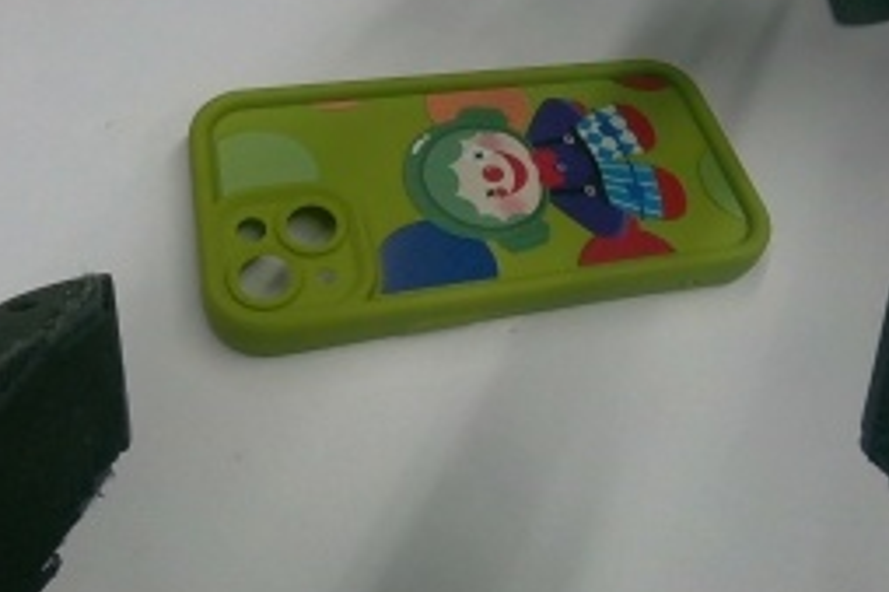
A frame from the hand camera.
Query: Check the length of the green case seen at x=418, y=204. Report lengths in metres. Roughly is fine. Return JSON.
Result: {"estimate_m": 0.15}
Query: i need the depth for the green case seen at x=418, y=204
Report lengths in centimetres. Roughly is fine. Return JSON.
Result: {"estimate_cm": 20}
